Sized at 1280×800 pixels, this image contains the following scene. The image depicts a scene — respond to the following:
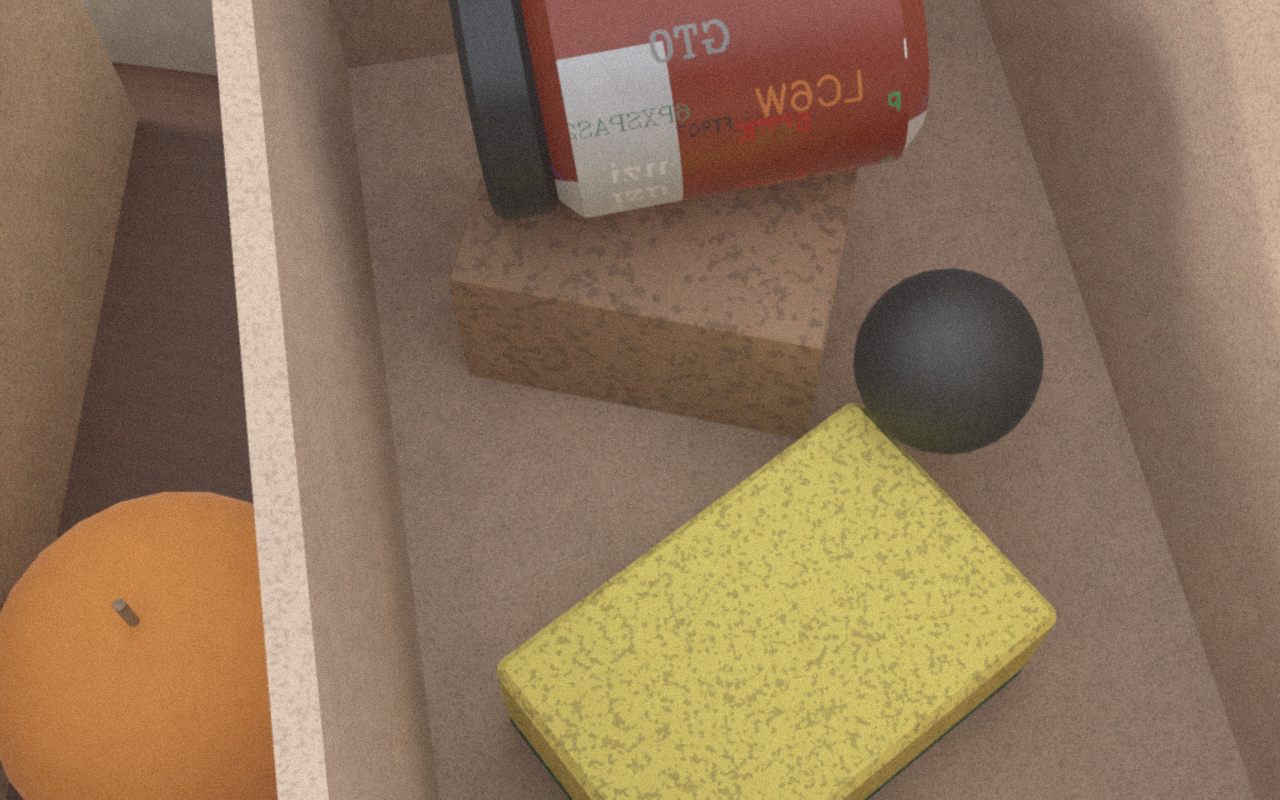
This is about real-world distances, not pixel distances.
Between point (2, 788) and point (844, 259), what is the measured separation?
25.0 centimetres

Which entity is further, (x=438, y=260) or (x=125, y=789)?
(x=438, y=260)

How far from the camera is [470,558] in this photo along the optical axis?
1.334ft

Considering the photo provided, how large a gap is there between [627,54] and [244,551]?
0.130m

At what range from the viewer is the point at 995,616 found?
0.357m

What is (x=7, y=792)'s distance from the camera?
385mm

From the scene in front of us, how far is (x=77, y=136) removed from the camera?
0.422 m

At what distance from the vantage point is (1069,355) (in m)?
0.431

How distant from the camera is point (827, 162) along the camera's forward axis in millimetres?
361

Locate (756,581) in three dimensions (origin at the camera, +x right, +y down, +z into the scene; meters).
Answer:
(0.026, 0.040, 0.361)

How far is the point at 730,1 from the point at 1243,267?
0.121 meters

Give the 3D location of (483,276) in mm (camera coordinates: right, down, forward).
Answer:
(-37, -29, 383)

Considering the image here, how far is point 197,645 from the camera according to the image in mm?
325

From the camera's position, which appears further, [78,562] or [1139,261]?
[1139,261]

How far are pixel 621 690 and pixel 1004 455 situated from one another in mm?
128

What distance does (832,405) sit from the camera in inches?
16.73

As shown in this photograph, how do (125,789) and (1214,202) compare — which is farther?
(1214,202)
